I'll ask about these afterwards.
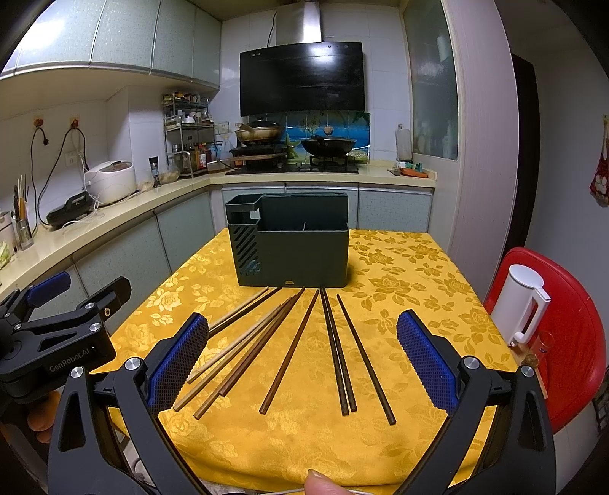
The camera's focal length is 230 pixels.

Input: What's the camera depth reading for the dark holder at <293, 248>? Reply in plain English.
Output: Seen from the camera, the dark holder at <293, 248> lies at a depth of 40.2 cm.
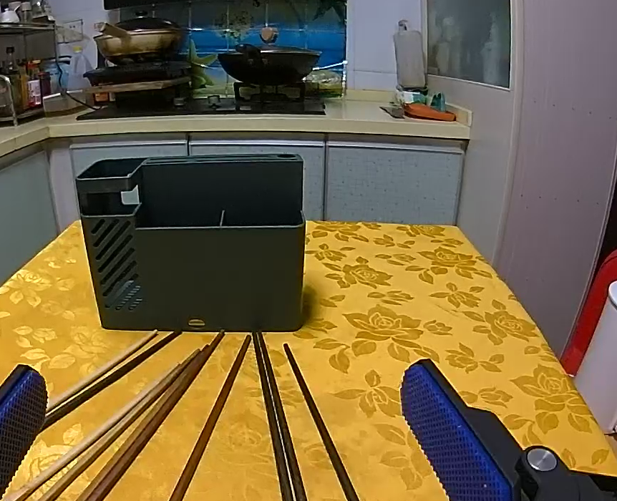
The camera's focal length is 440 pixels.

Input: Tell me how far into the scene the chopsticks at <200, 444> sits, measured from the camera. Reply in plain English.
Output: The distance from the camera to the chopsticks at <200, 444> is 29.8 cm.
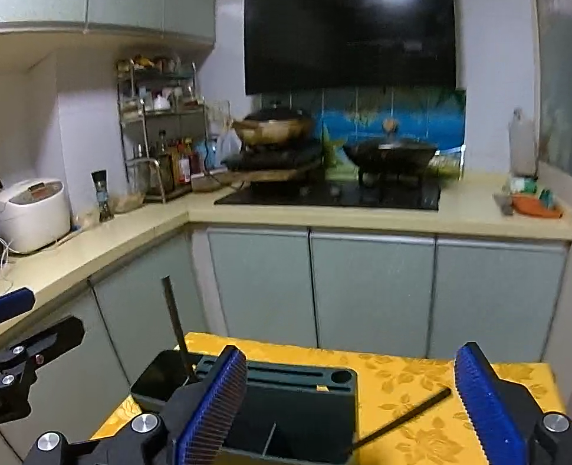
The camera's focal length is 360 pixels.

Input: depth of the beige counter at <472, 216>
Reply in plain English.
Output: The camera sees the beige counter at <472, 216> at a depth of 89.8 cm.
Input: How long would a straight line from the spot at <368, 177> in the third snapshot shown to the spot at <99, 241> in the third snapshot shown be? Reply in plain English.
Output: Going straight from the spot at <368, 177> in the third snapshot shown to the spot at <99, 241> in the third snapshot shown covers 93.6 cm.
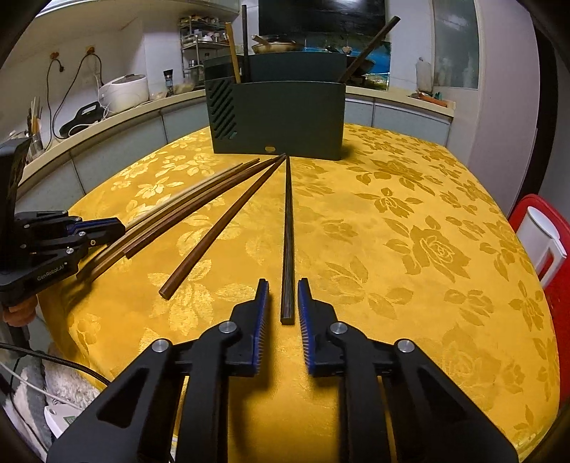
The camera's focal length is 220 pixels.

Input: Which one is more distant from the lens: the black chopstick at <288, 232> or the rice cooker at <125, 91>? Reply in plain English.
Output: Between the black chopstick at <288, 232> and the rice cooker at <125, 91>, the greater distance from the camera belongs to the rice cooker.
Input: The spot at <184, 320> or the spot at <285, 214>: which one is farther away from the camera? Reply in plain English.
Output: Ranking the spot at <184, 320> and the spot at <285, 214> by depth, the farther comes out as the spot at <285, 214>.
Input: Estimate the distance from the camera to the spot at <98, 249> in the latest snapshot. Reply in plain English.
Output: The z-distance from the camera to the spot at <98, 249> in the latest snapshot is 15.9 cm.
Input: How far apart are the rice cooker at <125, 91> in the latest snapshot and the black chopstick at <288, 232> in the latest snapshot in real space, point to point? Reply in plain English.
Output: The distance from the rice cooker at <125, 91> in the latest snapshot to the black chopstick at <288, 232> in the latest snapshot is 117.7 cm.
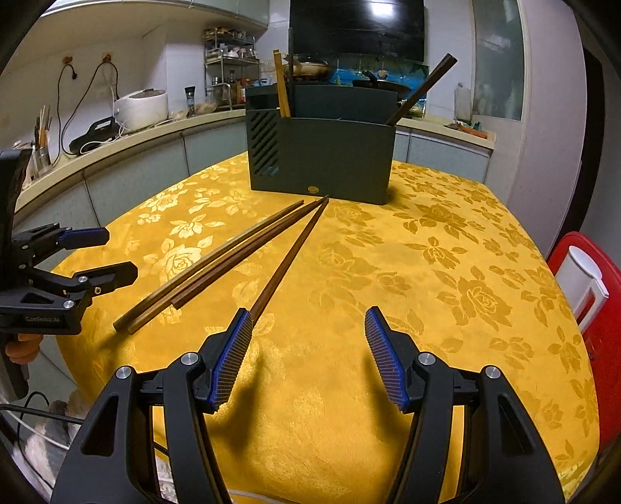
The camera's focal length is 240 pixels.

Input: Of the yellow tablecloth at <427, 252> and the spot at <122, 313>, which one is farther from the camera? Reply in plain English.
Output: Of the spot at <122, 313> and the yellow tablecloth at <427, 252>, the more remote from the camera is the yellow tablecloth at <427, 252>.
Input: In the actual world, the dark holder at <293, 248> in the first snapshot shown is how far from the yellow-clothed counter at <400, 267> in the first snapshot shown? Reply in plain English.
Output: Measured in 3D, the distance from the dark holder at <293, 248> in the first snapshot shown to the yellow-clothed counter at <400, 267> in the first snapshot shown is 25.0 cm.
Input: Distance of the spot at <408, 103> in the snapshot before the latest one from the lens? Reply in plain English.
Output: The range from the camera to the spot at <408, 103> in the snapshot before the latest one is 73.3 cm.
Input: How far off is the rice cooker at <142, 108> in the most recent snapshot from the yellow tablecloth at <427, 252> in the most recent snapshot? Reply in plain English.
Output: In the real scene, the yellow tablecloth at <427, 252> in the most recent snapshot and the rice cooker at <142, 108> in the most recent snapshot are separated by 120.8 cm, point to point.
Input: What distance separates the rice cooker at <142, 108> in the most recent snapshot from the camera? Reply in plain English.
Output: The rice cooker at <142, 108> in the most recent snapshot is at a depth of 73.3 cm.
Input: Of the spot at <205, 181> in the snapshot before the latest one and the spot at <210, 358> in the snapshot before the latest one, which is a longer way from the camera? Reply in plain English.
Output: When the spot at <205, 181> in the snapshot before the latest one and the spot at <210, 358> in the snapshot before the latest one are compared by camera distance, the farther is the spot at <205, 181> in the snapshot before the latest one.
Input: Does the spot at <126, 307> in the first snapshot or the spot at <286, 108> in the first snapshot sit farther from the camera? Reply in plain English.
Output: Out of the spot at <126, 307> in the first snapshot and the spot at <286, 108> in the first snapshot, the one further from the camera is the spot at <286, 108> in the first snapshot.
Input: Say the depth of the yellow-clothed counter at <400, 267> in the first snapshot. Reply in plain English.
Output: Relative to the camera, the yellow-clothed counter at <400, 267> in the first snapshot sits at a depth of 48.8 cm.
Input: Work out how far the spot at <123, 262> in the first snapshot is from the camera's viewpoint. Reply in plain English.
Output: The spot at <123, 262> in the first snapshot has a depth from the camera of 66.9 cm.
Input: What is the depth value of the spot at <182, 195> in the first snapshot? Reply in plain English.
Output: The spot at <182, 195> in the first snapshot sits 99.3 cm from the camera.
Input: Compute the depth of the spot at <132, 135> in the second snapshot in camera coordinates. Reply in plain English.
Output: The photo places the spot at <132, 135> in the second snapshot at a depth of 111.4 cm.
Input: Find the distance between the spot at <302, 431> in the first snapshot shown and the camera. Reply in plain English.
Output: The estimated depth of the spot at <302, 431> in the first snapshot shown from the camera is 19.2 cm.
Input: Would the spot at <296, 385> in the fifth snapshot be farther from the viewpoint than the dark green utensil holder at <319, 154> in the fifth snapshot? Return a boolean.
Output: False
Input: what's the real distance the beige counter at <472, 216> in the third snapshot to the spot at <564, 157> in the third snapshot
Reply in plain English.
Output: The vector from the beige counter at <472, 216> in the third snapshot to the spot at <564, 157> in the third snapshot has a length of 38.9 cm.
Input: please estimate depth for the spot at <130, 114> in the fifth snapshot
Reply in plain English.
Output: The spot at <130, 114> in the fifth snapshot has a depth from the camera of 71.7 cm.
